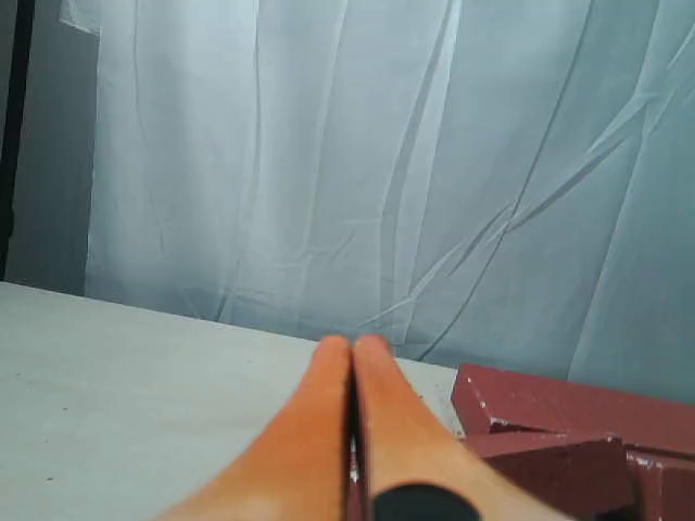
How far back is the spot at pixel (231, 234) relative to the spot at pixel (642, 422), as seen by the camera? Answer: ~14.6 cm
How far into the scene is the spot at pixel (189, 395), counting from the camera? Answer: ~53.6 cm
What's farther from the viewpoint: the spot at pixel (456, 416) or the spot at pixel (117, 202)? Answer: The spot at pixel (117, 202)
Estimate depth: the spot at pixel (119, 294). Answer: ~76.1 cm
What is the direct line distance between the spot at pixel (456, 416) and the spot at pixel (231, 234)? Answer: ~37.3 cm
